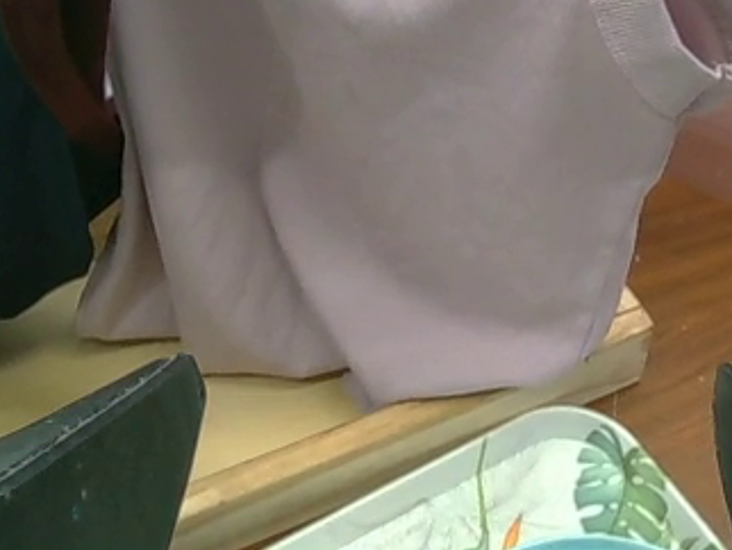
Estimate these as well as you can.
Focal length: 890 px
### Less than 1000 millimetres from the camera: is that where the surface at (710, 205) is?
yes

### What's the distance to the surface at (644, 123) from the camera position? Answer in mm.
317 millimetres

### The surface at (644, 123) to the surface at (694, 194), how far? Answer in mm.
310 millimetres

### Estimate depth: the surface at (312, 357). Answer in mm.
488 millimetres

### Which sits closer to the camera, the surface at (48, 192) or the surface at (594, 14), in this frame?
the surface at (594, 14)

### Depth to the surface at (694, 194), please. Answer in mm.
600 millimetres

